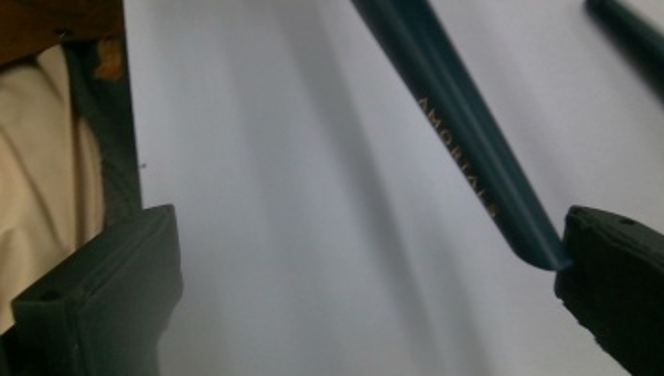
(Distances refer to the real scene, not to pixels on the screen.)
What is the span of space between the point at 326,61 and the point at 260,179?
0.062 meters

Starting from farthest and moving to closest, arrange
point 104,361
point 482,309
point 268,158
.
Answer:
point 268,158 → point 482,309 → point 104,361

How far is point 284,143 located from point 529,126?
103mm

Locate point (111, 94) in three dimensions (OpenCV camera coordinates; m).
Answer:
(-0.163, -0.069, 0.301)

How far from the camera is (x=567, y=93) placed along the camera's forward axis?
17.0 cm

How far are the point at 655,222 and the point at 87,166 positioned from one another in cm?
31.2

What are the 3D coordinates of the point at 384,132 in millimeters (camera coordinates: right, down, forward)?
(23, -24, 176)

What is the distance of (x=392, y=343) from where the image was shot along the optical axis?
0.158m

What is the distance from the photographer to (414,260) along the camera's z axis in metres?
0.164

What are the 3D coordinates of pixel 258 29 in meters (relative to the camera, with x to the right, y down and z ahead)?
(-0.035, -0.075, 0.193)

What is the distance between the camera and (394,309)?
16.1 centimetres

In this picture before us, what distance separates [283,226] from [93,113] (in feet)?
0.655

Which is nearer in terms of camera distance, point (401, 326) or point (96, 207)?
point (401, 326)

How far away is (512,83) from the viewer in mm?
174

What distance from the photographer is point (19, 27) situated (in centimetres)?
31.4

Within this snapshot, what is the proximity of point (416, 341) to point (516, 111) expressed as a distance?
102mm

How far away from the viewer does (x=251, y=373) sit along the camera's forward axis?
0.531 feet

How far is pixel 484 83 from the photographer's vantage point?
175 mm

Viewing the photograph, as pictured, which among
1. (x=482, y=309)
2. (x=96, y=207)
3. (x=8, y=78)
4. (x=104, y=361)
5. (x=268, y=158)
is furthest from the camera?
(x=8, y=78)

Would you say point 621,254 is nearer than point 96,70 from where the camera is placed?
Yes

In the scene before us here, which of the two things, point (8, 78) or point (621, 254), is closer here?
point (621, 254)

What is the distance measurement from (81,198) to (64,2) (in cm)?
27.2

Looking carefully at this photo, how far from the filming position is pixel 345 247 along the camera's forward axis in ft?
0.552
